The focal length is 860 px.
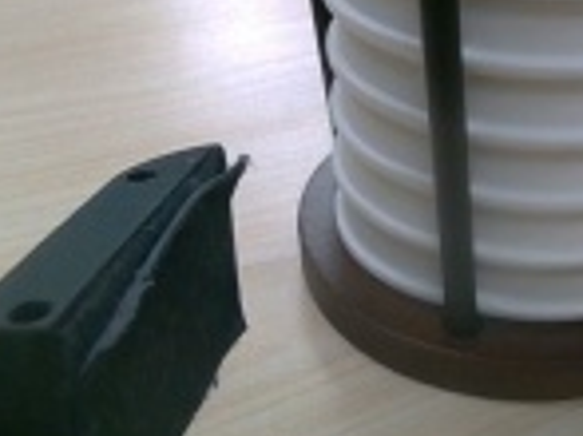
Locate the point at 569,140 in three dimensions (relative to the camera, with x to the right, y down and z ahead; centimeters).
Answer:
(4.9, -1.3, 14.7)

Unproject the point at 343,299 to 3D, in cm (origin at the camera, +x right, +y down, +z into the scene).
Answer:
(1.2, 1.8, 19.1)

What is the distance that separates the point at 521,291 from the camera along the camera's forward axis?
0.171 metres

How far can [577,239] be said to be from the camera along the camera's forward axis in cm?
16.2

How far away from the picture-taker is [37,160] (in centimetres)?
26.7

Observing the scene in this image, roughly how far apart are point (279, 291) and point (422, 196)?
0.177 feet

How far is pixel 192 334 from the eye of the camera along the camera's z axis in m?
0.091

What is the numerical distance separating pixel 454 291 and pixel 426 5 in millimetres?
60

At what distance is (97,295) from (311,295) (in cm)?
13.4

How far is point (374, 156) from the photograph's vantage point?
173 millimetres

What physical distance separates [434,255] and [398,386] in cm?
2.9

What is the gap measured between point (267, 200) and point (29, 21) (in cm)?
15.9

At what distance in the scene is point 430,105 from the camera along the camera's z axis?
0.148 m

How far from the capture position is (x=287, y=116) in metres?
0.277

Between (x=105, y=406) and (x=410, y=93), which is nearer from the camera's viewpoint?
(x=105, y=406)

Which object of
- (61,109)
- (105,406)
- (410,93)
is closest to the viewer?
(105,406)

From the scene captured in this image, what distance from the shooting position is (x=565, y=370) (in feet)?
0.553

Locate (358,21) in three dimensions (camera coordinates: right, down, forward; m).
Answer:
(0.013, -0.036, 0.159)

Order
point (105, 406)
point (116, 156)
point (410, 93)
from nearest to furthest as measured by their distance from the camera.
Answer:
point (105, 406), point (410, 93), point (116, 156)

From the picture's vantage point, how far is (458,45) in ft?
0.458

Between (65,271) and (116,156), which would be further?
(116,156)

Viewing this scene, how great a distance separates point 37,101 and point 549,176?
0.192 meters

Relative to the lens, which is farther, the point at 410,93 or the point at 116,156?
the point at 116,156
